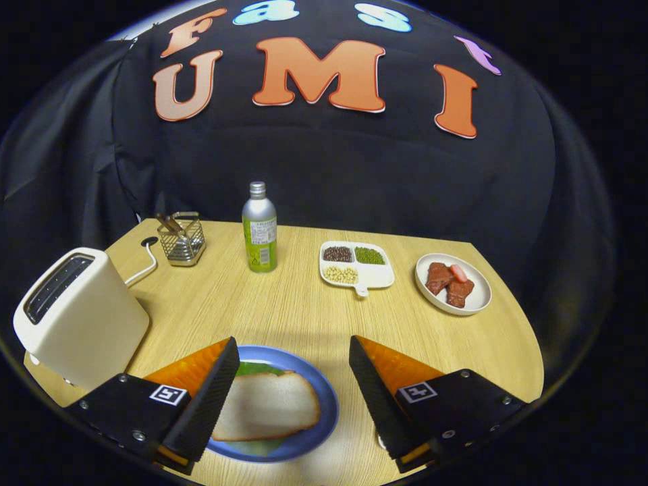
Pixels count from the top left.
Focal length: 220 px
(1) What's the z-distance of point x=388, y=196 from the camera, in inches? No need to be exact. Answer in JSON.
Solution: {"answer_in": 25}
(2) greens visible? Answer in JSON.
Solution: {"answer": true}
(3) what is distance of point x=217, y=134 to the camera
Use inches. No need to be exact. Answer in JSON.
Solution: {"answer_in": 22}
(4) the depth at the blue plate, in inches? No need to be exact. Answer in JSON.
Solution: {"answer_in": 8}
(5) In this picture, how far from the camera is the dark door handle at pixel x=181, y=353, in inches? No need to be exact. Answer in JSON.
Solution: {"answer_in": null}
